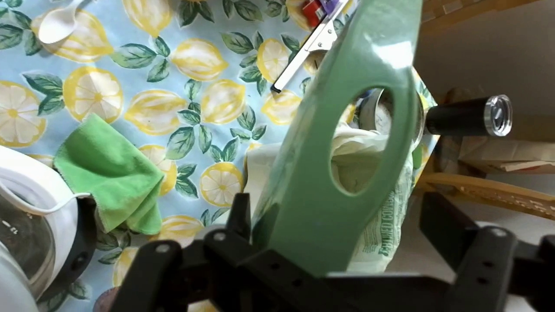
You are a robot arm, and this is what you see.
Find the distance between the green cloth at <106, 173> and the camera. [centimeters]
About 41.8 cm
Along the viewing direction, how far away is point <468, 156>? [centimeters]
About 139.4 cm
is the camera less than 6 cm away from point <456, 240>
No
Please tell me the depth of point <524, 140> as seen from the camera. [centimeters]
About 124.9 cm
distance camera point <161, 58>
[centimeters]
About 46.4 cm
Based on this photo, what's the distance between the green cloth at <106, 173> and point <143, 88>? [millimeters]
About 130 mm
